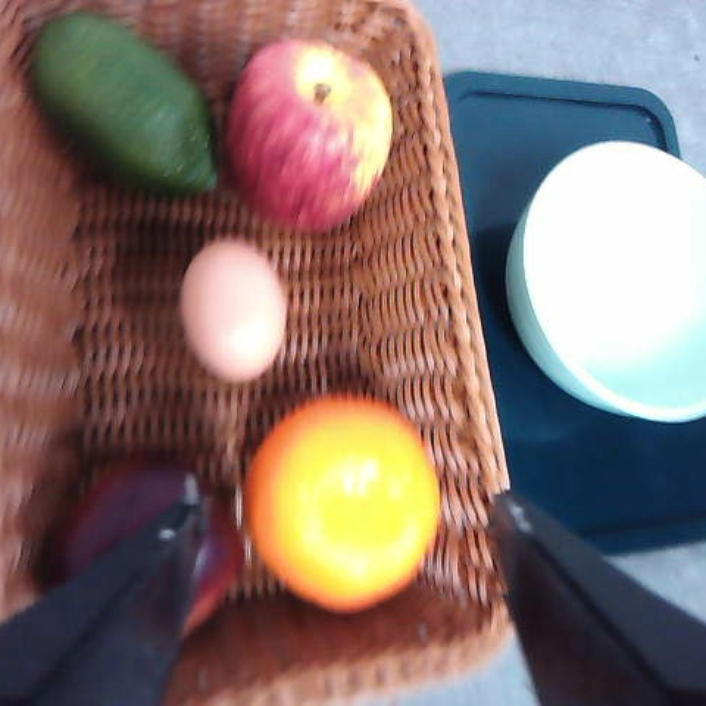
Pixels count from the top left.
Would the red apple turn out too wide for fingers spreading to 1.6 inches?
yes
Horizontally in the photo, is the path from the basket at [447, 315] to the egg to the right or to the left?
left
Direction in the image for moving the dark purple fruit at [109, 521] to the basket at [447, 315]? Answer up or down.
up
